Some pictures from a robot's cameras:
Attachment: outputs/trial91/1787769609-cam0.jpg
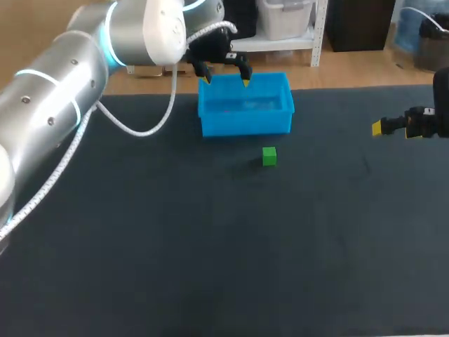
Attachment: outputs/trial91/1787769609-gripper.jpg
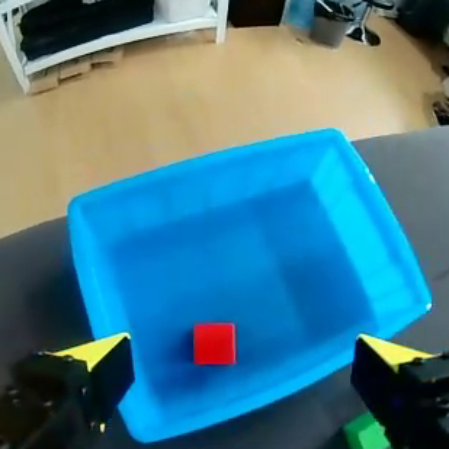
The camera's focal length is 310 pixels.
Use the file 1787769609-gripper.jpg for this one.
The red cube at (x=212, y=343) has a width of 1.2 inches.
